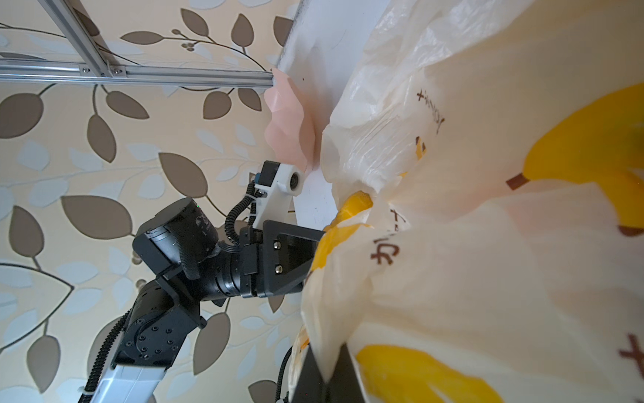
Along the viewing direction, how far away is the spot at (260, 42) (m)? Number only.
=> 0.67
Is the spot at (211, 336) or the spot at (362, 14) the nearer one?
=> spot at (362, 14)
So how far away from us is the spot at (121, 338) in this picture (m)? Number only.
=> 0.27
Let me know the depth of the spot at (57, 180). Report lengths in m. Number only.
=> 0.62
